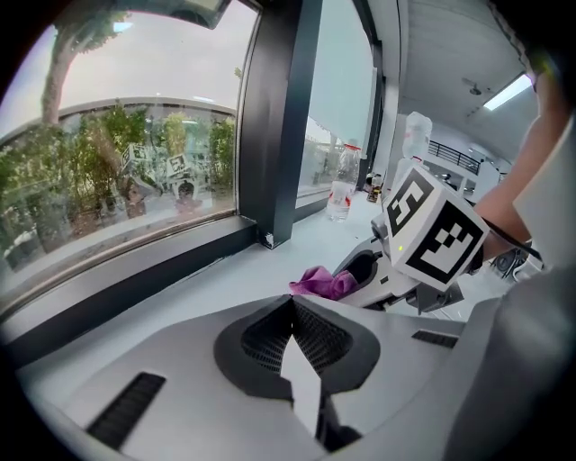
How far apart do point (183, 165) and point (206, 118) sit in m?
0.102

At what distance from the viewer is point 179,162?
0.644 ft

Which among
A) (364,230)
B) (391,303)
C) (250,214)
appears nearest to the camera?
(391,303)

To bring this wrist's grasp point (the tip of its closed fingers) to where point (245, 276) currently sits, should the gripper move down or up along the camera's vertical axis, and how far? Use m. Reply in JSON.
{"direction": "down", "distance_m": 0.030}

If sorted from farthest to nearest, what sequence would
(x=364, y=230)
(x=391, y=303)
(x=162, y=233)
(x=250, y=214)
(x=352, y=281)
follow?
(x=364, y=230) > (x=250, y=214) > (x=162, y=233) > (x=352, y=281) > (x=391, y=303)

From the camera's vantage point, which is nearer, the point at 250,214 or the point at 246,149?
the point at 246,149

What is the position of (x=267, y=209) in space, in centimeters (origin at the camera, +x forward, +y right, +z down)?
(26.4, -4.2, -3.9)

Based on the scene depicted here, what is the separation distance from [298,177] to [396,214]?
0.212 metres

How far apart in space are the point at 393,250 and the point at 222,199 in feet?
1.075

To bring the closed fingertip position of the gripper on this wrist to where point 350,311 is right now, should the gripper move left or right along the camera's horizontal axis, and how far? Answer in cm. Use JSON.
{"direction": "right", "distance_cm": 3.1}

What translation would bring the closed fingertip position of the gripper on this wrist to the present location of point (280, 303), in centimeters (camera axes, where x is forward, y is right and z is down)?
(-2.0, -1.4, 0.0)

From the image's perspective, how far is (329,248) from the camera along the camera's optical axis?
1.109ft

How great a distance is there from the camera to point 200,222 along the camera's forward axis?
0.855 ft

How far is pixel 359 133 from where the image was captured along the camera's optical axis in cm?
106.1

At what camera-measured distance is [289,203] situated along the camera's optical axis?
0.285 metres

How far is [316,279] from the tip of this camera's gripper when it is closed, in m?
0.080

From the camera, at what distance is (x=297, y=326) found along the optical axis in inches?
3.74

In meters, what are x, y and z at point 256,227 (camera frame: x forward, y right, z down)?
(0.297, -0.071, -0.004)

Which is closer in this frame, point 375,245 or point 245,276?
point 375,245

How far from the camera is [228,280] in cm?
20.8

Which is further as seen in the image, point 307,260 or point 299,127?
point 307,260

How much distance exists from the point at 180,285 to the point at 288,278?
18.3cm

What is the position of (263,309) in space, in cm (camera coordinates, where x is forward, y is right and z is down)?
(8.0, -1.7, 5.2)

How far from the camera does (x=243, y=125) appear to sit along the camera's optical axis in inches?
9.10

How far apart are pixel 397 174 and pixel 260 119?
5.106 feet

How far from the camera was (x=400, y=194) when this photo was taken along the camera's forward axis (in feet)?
0.349

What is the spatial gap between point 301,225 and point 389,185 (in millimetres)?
2490
